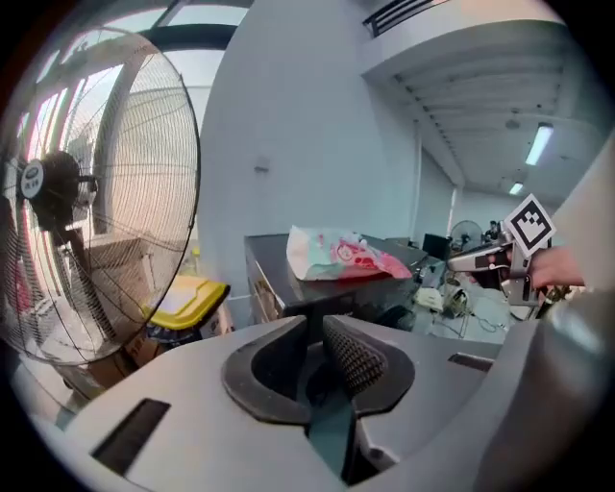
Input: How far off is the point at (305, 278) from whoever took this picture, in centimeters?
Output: 24.0 centimeters
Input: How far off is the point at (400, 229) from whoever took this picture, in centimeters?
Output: 170.9 centimeters
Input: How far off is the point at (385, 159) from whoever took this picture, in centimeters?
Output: 127.7 centimeters
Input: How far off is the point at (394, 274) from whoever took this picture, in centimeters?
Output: 29.7 centimeters
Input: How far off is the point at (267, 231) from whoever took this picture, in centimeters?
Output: 88.6 centimeters
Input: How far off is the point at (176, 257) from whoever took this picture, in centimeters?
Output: 88.5 centimeters
